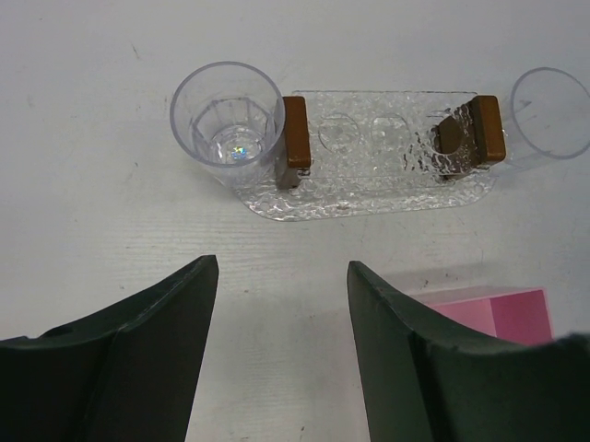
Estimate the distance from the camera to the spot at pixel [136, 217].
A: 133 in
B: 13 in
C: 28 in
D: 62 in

B

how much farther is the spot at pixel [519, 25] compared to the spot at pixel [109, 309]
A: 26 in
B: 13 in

B

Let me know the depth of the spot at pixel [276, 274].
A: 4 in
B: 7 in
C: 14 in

C

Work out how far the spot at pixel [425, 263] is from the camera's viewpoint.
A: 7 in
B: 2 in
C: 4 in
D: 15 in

D

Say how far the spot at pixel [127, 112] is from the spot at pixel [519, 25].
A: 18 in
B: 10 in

A

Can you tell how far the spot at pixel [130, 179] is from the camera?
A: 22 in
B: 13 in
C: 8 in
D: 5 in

B

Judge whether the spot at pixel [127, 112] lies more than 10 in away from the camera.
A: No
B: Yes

B

